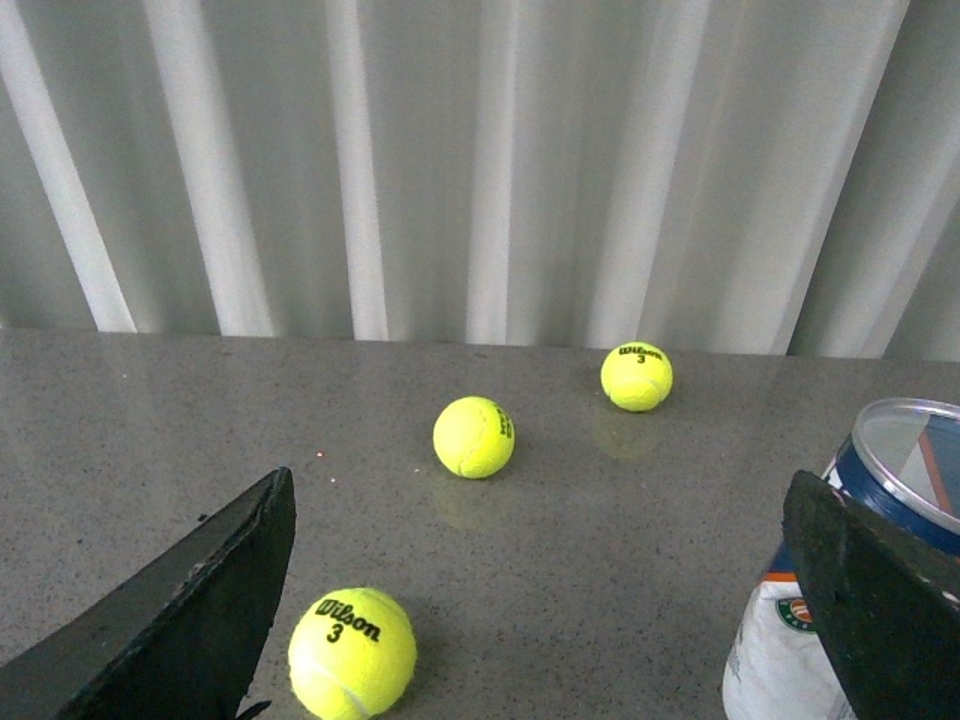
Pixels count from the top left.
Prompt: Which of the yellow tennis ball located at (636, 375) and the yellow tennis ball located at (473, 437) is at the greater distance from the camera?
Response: Farther: the yellow tennis ball located at (636, 375)

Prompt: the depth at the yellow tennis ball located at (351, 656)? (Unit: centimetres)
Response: The yellow tennis ball located at (351, 656) sits about 30.5 centimetres away.

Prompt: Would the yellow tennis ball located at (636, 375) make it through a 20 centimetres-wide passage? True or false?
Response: True.

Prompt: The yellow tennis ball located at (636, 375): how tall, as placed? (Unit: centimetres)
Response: I'd say 5.5 centimetres.

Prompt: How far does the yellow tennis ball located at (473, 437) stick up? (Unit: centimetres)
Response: It stands 6.5 centimetres high.

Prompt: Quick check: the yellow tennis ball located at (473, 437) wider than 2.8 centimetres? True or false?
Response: True.

